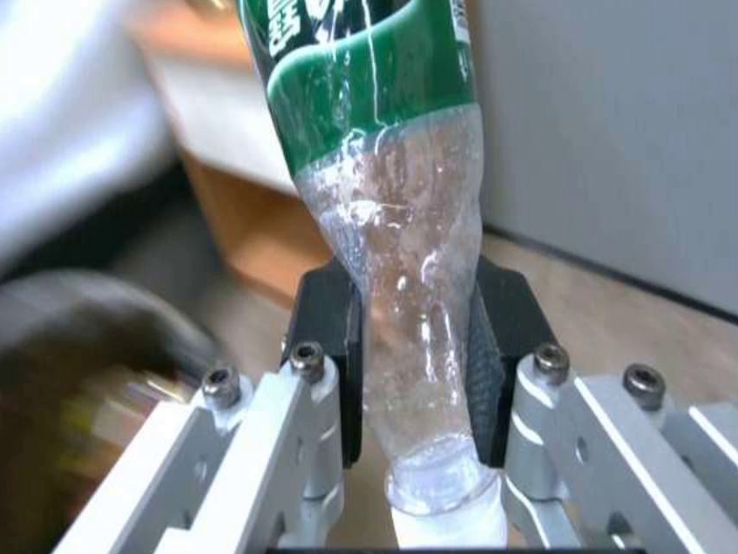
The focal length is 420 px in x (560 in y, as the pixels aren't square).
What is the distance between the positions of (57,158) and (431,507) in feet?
1.999

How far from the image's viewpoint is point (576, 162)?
2.215 feet

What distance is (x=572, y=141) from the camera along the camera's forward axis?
2.173 feet

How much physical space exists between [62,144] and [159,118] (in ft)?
0.418

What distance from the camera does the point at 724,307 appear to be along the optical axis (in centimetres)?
65.5

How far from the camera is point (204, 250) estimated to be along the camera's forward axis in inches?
30.31

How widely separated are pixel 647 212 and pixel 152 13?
30.60 inches

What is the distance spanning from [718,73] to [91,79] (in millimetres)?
802

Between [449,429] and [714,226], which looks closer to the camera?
[449,429]

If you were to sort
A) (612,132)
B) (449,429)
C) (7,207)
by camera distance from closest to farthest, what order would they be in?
(449,429), (7,207), (612,132)

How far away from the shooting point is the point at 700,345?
26.09 inches

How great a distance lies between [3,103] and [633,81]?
2.605 feet

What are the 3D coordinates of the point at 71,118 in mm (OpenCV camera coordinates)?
(-385, -155, 549)

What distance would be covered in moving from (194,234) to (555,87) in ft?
2.018

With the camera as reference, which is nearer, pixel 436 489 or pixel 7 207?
pixel 436 489

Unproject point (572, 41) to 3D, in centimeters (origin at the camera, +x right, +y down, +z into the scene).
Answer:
(28.4, -24.8, 58.7)

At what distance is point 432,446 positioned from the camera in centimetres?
11.3

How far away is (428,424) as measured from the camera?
4.36 inches

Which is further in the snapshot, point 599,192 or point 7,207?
point 599,192

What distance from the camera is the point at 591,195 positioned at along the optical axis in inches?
27.20

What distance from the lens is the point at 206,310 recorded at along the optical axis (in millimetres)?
808

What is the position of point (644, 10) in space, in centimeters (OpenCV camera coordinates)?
(34.4, -25.0, 52.0)

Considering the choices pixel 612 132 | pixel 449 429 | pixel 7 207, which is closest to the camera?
pixel 449 429
